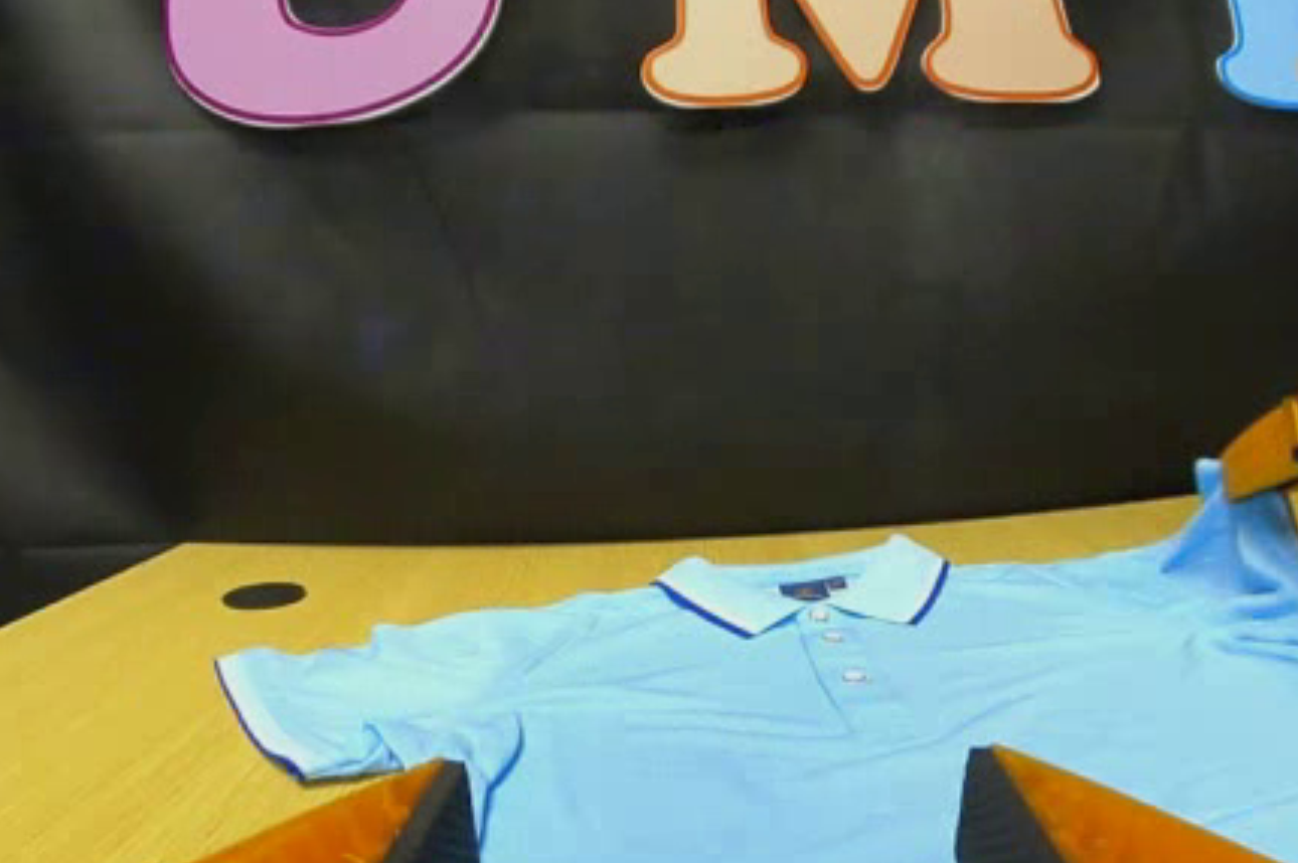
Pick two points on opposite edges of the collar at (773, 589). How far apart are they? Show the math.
Actual span: about 14.2 cm
Edges: (672, 597), (943, 576)
Span in pixels = sqrt((943 - 672)^2 + (597 - 576)^2) = 272 px
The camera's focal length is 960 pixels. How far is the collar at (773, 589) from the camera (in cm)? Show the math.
Depth = focal length * actual span / span in pixels = 960 * 14.2 / 272 = 50.1 cm
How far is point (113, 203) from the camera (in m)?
0.611
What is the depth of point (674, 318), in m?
0.649
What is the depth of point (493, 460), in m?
0.654
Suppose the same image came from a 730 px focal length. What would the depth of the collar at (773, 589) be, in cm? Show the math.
Depth = focal length * actual span / span in pixels = 730 * 14.2 / 272 = 38.1 cm
